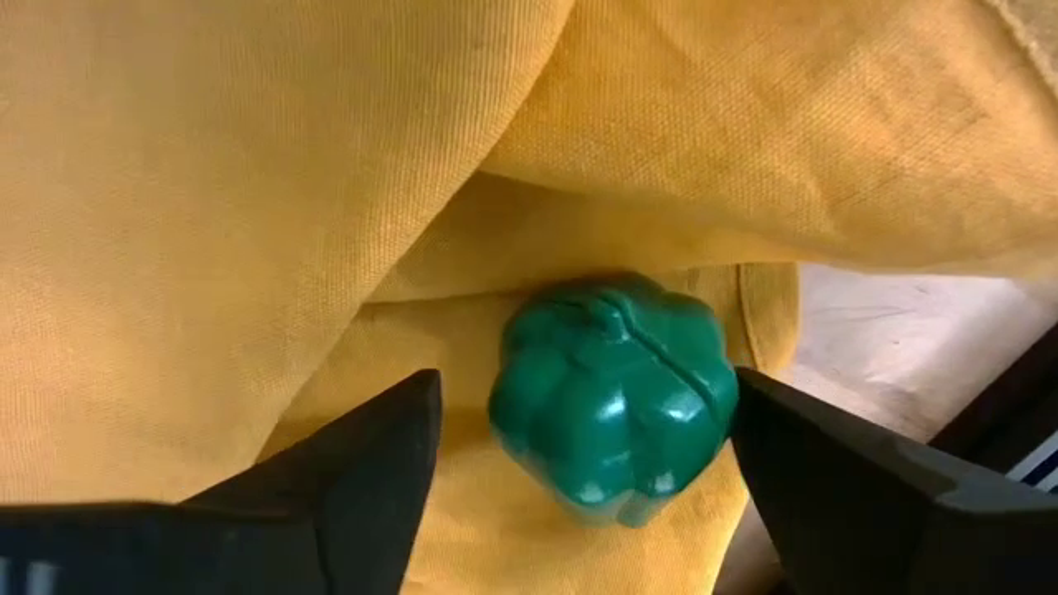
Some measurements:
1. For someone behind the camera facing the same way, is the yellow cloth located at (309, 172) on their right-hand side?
no
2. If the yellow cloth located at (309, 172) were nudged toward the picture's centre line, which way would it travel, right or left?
right
